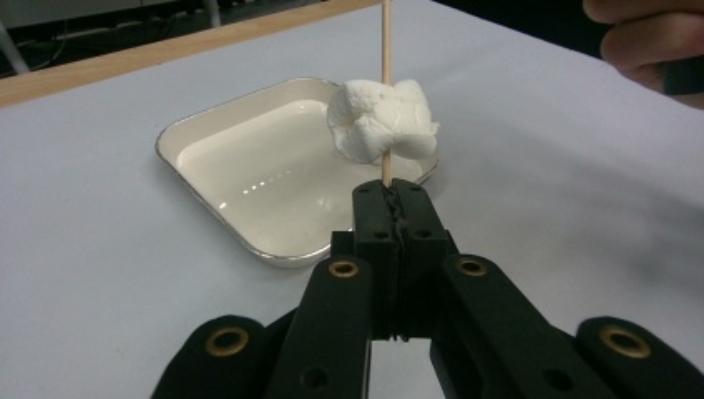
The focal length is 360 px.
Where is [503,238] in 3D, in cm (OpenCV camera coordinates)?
(9.4, 2.4, 22.3)

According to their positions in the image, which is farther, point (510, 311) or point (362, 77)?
point (362, 77)

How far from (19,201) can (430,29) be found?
0.445 metres

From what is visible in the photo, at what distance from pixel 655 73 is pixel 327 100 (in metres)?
0.221

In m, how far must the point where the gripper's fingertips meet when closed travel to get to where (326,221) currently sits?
0.108

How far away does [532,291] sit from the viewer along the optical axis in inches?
7.78

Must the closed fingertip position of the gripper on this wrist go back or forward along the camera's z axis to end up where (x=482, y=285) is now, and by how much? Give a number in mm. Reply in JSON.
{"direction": "back", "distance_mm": 46}

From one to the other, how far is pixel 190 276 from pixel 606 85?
0.442 metres

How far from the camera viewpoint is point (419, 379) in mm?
161

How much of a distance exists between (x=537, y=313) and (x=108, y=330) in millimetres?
183

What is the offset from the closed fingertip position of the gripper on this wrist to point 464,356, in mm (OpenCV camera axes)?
(11, 22, -47)

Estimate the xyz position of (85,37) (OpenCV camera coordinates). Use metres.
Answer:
(-1.218, -0.742, 1.633)

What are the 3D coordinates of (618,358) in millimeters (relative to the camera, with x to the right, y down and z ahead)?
(39, 23, 53)

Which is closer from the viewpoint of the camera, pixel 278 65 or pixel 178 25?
pixel 278 65

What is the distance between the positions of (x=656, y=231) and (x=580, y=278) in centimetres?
8.1

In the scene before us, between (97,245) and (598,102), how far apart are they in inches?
17.14

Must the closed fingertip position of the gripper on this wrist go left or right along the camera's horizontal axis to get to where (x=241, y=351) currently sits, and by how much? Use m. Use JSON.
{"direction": "left", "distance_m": 0.027}

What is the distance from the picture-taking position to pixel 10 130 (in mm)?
260

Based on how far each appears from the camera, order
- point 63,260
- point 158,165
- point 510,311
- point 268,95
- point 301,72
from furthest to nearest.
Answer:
1. point 301,72
2. point 268,95
3. point 158,165
4. point 63,260
5. point 510,311

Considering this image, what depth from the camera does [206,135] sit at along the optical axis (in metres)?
0.265

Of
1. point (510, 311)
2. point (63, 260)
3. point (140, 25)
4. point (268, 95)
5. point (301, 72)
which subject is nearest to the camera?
point (510, 311)

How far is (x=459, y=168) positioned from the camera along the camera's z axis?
10.51 inches

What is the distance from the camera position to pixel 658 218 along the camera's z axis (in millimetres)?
246

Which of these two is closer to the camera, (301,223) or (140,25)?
(301,223)

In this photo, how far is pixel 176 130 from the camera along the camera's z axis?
24.8 centimetres

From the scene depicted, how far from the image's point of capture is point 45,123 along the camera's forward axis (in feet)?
0.878

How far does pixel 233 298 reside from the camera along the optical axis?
18.1cm
